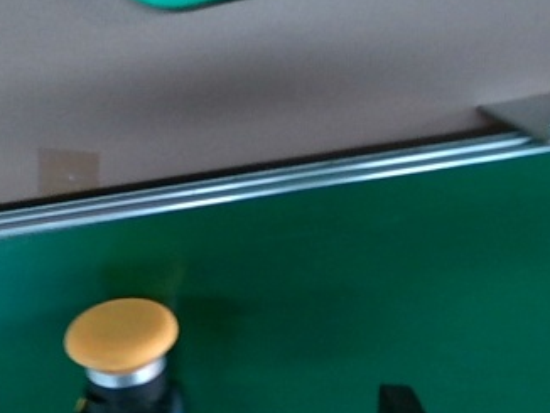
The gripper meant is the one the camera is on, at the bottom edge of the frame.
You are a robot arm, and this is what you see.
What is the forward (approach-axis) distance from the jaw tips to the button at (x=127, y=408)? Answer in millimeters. 58 mm
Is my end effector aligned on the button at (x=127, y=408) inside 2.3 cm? no
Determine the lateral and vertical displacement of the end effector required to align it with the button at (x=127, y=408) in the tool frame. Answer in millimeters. left: 26 mm and down: 31 mm
